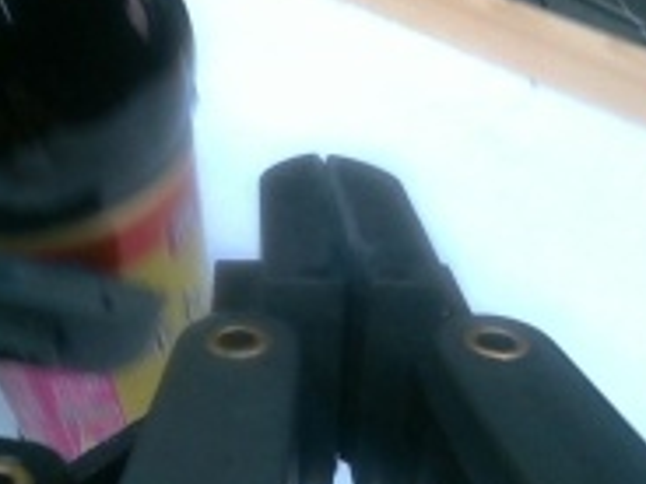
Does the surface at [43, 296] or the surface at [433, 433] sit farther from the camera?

surface at [43, 296]

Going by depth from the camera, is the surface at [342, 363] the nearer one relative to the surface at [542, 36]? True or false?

true

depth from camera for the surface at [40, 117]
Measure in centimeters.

11.9

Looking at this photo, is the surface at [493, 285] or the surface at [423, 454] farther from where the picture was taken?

surface at [493, 285]

